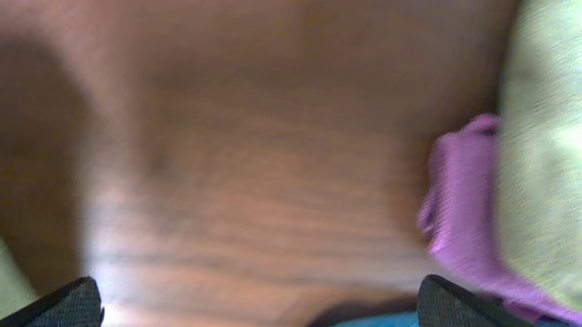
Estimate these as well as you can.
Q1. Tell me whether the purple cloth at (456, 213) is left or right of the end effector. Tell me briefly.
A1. Right, judging by the image.

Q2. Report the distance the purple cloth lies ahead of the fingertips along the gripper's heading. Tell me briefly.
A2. 8.4 cm in the pointing direction.

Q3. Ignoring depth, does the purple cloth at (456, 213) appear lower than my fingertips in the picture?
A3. No.

